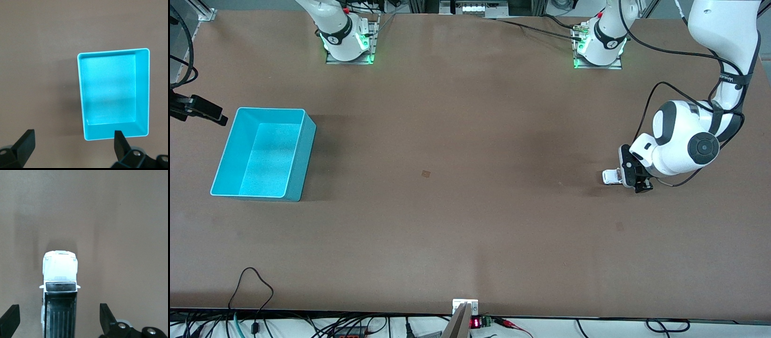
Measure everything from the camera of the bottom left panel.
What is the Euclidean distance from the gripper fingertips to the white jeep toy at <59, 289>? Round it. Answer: 2 centimeters
